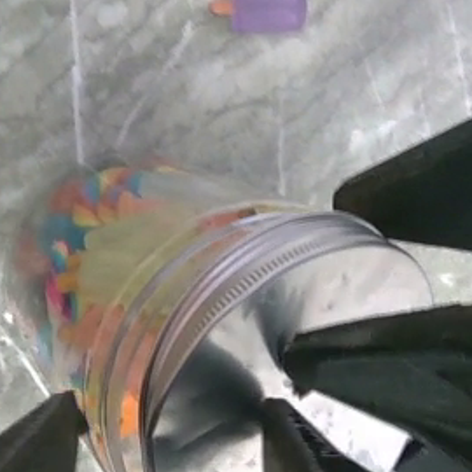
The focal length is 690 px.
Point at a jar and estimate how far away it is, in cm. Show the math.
Location: (159, 282)
Edges: (92, 446), (349, 215)
Size in the image = sqrt((349 - 92)**2 + (446 - 215)**2) = 346 px
True size ~ 7.7 cm
Depth = focal length * true size / size in the image = 690 * 7.7 / 346 = 15.4 cm
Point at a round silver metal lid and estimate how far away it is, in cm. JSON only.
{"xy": [219, 367], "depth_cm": 13.7}
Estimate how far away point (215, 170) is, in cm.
24.1
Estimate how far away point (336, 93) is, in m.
0.25
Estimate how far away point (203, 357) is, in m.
0.13
